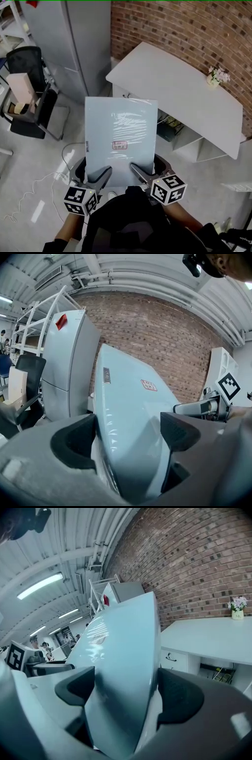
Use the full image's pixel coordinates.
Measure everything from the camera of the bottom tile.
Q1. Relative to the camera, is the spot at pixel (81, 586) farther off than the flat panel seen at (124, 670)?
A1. yes

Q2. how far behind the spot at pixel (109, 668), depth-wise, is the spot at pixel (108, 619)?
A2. 0.059 metres

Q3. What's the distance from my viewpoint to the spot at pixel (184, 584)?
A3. 0.615 metres

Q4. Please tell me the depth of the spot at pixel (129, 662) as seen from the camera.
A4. 0.082 metres

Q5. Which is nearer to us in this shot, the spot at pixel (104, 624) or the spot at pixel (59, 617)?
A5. the spot at pixel (104, 624)

